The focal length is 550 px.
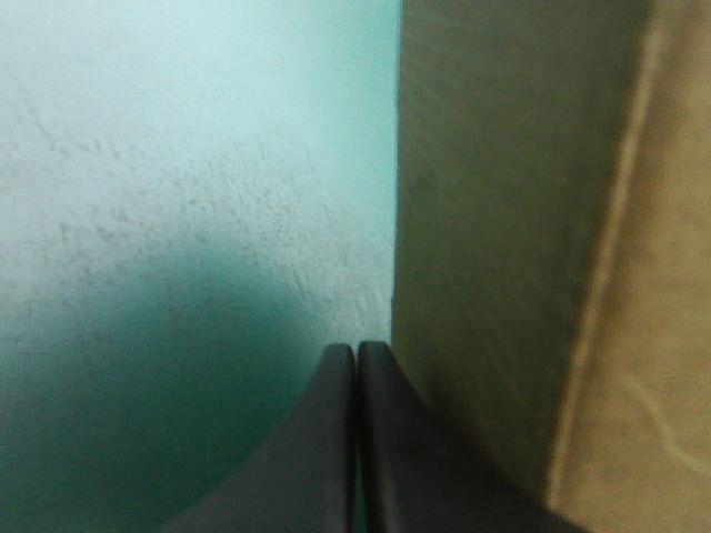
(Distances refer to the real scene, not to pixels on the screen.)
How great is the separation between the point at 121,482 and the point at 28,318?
88 mm

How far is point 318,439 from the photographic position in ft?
0.26

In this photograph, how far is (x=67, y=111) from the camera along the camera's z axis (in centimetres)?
30.9

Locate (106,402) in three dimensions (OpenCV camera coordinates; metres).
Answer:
(-0.118, 0.079, 0.267)

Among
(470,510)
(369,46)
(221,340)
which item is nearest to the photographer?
(470,510)

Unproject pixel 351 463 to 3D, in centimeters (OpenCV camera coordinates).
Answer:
(0.0, 3.8, 9.4)

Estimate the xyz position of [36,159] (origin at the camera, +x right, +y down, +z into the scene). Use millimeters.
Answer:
(-163, -42, 288)

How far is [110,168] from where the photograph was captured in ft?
1.03

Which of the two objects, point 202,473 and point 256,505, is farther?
point 202,473

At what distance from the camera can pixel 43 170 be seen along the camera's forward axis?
28.8cm

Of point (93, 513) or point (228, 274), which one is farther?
point (228, 274)

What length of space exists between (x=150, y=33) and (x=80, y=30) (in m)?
0.05

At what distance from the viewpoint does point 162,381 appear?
11.43 inches

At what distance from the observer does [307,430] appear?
82mm

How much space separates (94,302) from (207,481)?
4.29 inches

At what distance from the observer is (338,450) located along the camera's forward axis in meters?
0.08

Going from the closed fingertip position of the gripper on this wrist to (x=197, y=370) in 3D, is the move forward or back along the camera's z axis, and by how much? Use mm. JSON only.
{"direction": "forward", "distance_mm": 186}

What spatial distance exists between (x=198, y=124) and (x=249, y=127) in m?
0.04

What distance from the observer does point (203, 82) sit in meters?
0.39

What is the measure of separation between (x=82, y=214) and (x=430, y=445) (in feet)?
0.88

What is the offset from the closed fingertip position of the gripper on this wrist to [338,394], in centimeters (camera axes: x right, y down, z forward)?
(-0.4, -0.5, -2.8)

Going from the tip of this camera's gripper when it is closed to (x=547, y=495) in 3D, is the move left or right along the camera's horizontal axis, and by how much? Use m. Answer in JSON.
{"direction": "right", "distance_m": 0.026}

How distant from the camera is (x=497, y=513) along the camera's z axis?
60mm

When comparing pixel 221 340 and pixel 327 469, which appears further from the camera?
pixel 221 340

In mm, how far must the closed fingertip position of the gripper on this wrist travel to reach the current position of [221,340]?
220

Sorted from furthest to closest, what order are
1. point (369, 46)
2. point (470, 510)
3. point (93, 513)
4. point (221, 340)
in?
point (369, 46) → point (221, 340) → point (93, 513) → point (470, 510)

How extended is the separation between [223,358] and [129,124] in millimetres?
151
